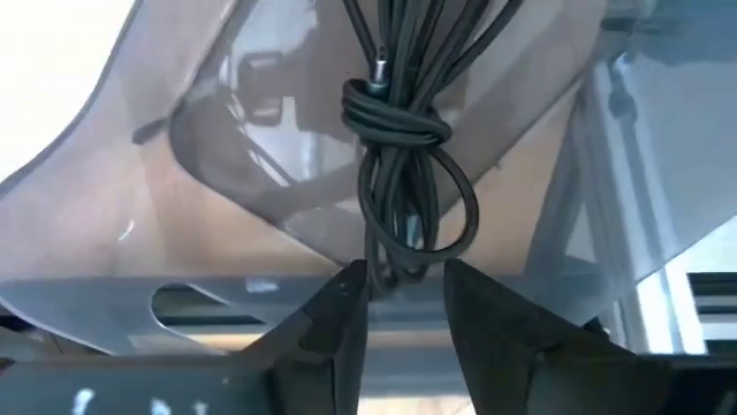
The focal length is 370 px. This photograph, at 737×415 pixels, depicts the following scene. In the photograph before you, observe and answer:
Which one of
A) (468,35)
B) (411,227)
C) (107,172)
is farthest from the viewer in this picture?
(107,172)

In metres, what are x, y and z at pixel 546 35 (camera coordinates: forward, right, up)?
(0.143, 0.067, 0.068)

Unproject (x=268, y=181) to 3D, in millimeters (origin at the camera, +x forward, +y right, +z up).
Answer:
(177, -49, 14)

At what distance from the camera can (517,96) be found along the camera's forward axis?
6.06 inches

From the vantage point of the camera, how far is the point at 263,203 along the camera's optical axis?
18.3 centimetres

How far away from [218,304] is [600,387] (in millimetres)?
201

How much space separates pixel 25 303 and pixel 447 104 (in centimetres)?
22.5

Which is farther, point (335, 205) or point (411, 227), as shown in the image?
point (335, 205)

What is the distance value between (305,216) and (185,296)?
8.3 centimetres

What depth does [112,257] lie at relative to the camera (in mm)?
189

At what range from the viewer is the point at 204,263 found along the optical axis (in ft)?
0.647

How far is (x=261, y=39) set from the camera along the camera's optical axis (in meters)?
0.147

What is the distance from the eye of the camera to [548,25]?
5.56 inches

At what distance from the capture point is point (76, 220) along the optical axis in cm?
17.8

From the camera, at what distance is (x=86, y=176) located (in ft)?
0.550

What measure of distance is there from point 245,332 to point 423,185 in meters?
0.136

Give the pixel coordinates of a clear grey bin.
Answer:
(207,150)

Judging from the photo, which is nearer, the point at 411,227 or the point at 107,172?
the point at 411,227
